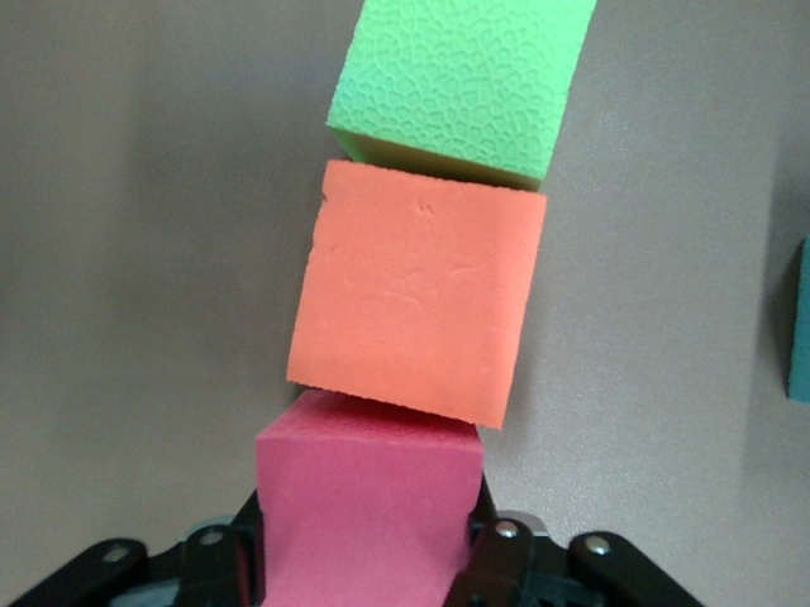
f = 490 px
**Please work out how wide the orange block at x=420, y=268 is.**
5.8 centimetres

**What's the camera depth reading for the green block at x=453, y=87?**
12.8 centimetres

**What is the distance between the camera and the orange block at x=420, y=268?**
12.7 centimetres

